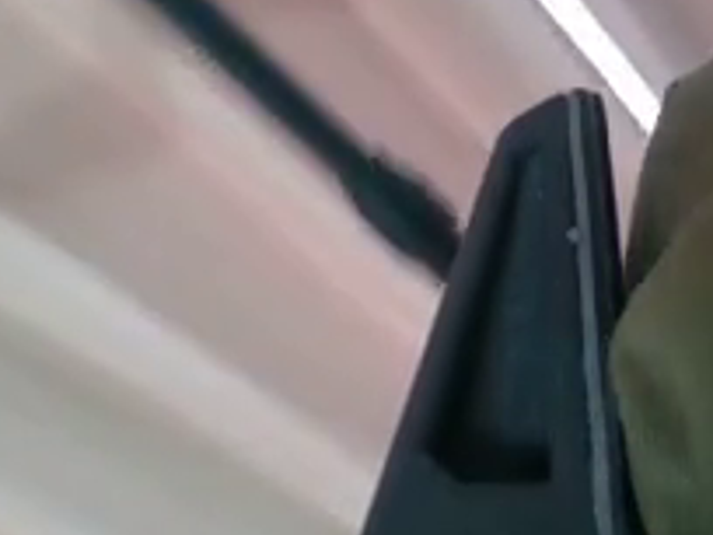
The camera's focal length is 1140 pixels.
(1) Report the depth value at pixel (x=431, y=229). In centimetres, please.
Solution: 51 cm
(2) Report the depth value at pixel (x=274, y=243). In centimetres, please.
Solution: 92 cm
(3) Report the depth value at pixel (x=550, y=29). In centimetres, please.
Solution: 77 cm
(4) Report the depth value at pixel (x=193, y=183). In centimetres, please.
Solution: 87 cm
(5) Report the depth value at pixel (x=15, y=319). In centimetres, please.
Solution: 92 cm
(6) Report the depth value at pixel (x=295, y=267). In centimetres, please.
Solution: 94 cm
